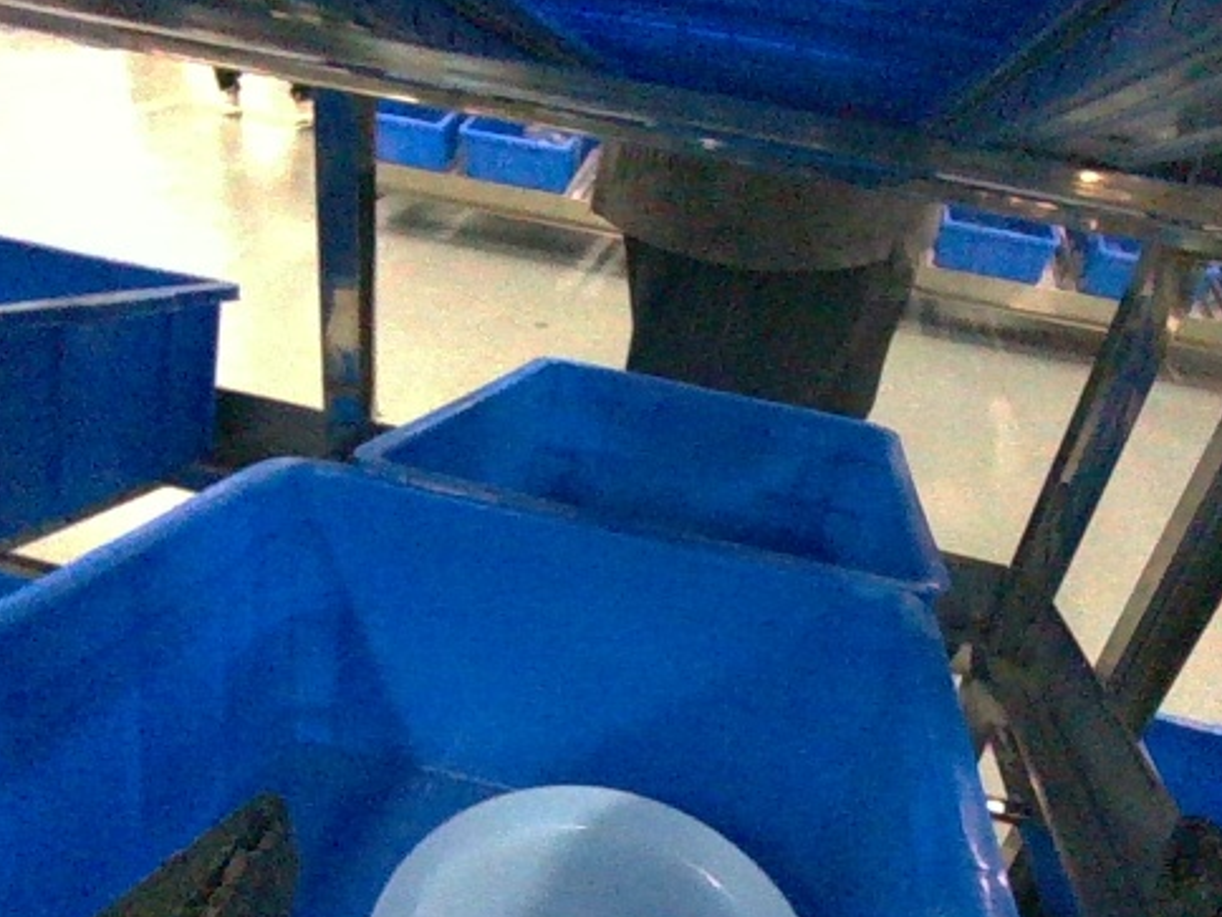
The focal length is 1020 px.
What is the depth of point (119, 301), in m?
0.813
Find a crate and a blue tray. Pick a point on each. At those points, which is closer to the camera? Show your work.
Crate: pixel (359, 645), depth ≈ 53.4 cm
Blue tray: pixel (629, 450), depth ≈ 94.3 cm
Compare the depths: 53.4 < 94.3
Closer to the camera: crate
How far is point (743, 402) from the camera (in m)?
0.921
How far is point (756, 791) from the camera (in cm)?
53.1
